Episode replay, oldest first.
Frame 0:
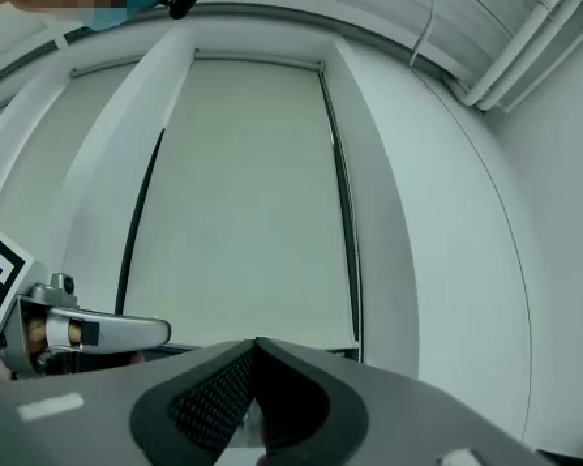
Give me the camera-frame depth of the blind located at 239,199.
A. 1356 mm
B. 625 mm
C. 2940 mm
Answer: B
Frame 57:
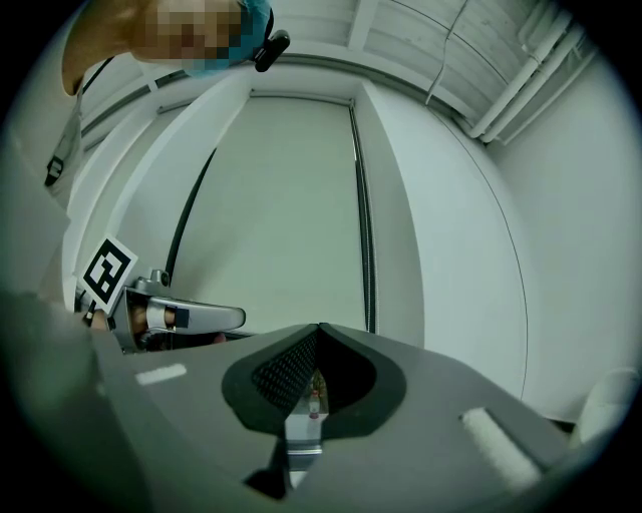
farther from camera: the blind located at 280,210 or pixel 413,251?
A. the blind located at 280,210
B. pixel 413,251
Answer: A
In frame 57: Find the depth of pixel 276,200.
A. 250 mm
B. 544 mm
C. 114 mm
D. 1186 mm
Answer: B
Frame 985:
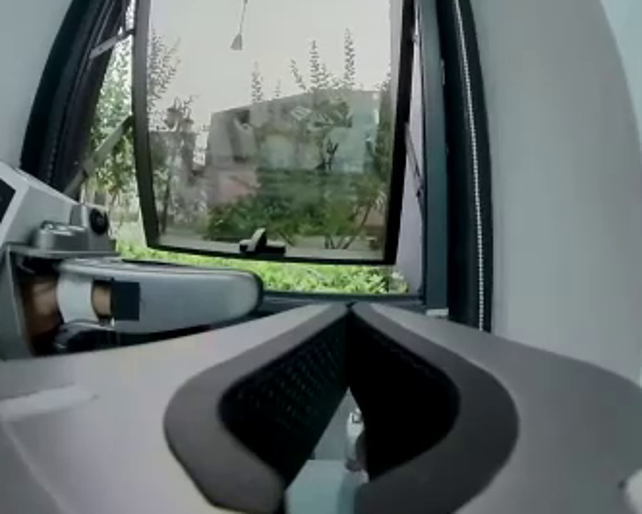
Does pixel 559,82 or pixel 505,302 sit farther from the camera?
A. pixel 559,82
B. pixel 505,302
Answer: B
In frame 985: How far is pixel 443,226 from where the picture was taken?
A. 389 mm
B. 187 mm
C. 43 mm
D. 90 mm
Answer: A
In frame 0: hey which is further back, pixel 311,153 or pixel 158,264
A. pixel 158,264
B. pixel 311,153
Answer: B
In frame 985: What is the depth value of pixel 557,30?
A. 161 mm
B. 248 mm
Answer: A
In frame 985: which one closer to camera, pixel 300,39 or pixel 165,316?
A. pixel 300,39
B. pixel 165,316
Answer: B
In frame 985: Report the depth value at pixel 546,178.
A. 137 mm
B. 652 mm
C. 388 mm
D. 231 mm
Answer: D
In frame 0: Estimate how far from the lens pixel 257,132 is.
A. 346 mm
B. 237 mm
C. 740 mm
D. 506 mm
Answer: C
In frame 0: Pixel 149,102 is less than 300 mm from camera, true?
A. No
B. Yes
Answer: A
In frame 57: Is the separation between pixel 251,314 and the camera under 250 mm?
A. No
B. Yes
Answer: A
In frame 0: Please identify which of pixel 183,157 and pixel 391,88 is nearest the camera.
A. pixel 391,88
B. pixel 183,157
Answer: B
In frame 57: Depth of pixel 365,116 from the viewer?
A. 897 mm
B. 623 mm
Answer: B
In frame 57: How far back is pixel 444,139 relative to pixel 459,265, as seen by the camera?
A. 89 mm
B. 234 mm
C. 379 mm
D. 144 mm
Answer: B
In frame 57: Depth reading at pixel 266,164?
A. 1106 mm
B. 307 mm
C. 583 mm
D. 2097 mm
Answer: C
